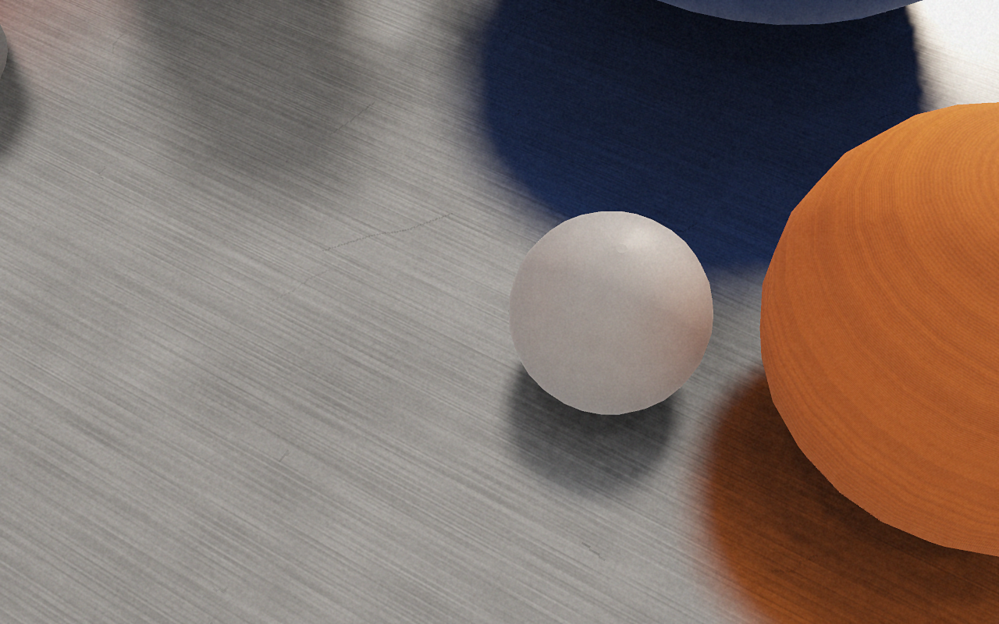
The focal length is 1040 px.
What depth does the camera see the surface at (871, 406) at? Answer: 6.3 in
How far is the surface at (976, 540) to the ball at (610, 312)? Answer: 2.7 in
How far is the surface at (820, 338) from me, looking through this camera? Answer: 6.5 in
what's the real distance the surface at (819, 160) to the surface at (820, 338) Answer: 4.1 in
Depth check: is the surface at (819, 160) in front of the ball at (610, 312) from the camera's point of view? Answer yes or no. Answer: no
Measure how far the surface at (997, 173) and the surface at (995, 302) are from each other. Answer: 0.9 in
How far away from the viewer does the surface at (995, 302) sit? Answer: 5.8 in
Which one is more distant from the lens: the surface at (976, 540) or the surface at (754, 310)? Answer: the surface at (754, 310)
